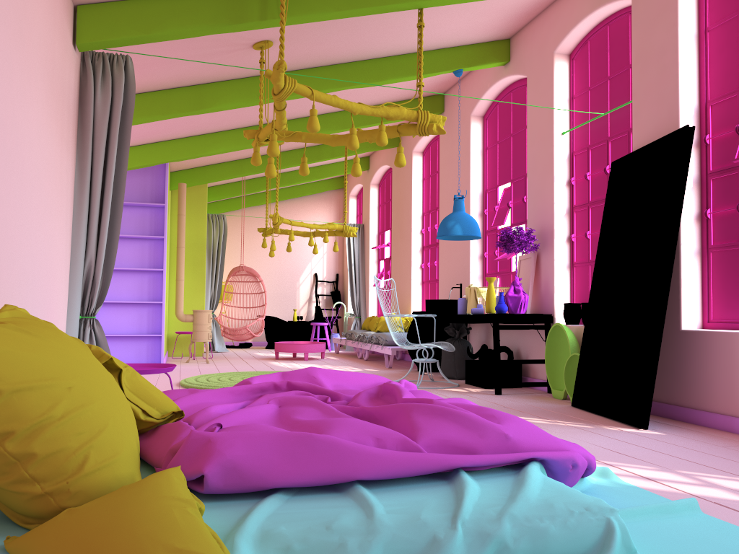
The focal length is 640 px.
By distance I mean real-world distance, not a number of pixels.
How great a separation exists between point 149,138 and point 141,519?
7.48 meters

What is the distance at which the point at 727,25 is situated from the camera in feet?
16.0

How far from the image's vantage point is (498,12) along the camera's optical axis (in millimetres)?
6702

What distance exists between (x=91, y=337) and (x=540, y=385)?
426 centimetres

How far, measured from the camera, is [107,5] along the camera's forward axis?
4.52 meters

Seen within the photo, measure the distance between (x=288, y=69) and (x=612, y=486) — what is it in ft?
17.9

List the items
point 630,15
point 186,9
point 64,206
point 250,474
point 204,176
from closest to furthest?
1. point 250,474
2. point 64,206
3. point 186,9
4. point 630,15
5. point 204,176

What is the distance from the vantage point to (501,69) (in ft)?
25.9

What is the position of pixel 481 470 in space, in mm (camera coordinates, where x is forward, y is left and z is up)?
(2378, -417, -693)

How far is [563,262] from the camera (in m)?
6.72

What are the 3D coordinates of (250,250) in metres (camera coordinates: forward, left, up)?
(14.94, 2.79, 0.79)

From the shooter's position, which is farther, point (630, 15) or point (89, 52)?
point (630, 15)

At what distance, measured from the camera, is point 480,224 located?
8729 millimetres

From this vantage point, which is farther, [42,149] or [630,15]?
[630,15]

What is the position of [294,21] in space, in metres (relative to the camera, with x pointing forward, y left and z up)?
(4.98, 0.58, 2.05)

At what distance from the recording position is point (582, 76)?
6.65 meters

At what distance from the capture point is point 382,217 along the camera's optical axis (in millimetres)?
13316

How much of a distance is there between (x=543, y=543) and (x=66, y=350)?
5.10 ft

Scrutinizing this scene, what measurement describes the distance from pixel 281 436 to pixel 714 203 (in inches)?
168

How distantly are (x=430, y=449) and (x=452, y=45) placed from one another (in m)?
6.16

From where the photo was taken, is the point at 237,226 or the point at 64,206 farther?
the point at 237,226

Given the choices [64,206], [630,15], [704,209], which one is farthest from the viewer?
[630,15]

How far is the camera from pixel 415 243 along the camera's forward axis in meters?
10.9
